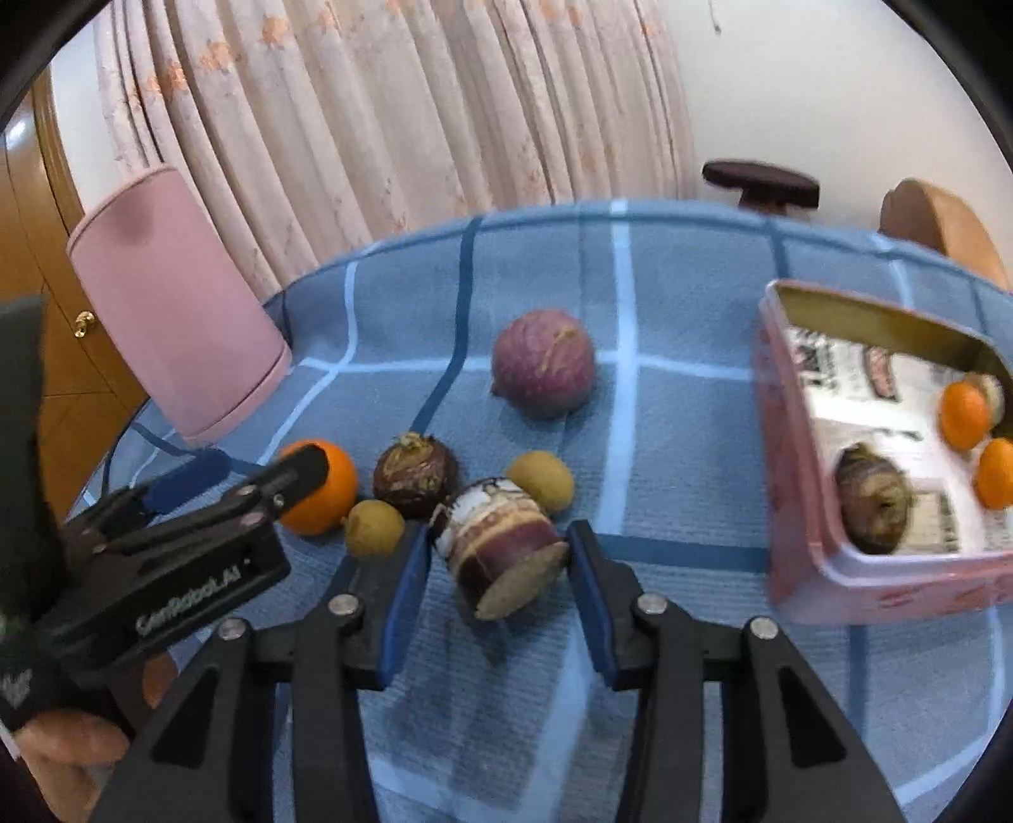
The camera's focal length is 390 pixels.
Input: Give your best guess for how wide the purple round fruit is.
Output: 1.8 in
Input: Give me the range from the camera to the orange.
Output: 6.2 in
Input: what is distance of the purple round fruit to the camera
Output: 6.2 in
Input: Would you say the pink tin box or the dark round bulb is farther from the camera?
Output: the dark round bulb
